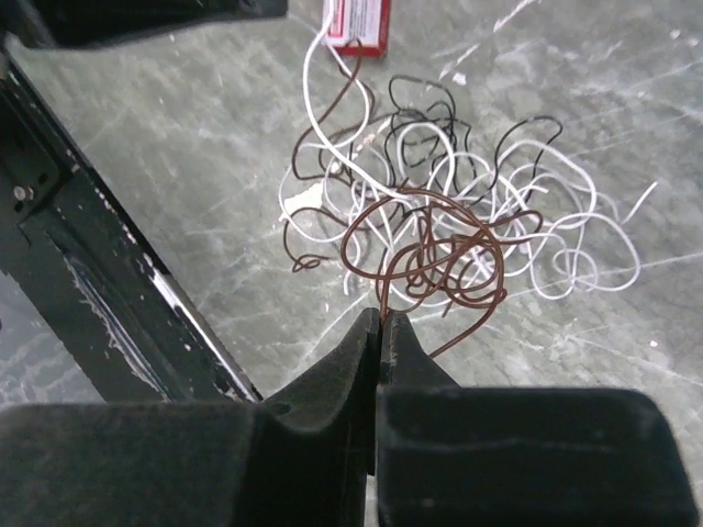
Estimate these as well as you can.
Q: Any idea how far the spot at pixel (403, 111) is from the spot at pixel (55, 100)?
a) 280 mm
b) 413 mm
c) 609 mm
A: a) 280 mm
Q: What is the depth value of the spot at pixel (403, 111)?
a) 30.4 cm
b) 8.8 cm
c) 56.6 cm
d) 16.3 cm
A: a) 30.4 cm
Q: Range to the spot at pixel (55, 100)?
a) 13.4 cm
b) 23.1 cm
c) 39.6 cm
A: c) 39.6 cm
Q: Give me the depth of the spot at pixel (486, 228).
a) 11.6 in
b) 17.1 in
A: a) 11.6 in
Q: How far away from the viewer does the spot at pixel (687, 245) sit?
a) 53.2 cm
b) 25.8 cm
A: b) 25.8 cm
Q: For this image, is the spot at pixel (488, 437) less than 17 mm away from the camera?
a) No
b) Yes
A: a) No
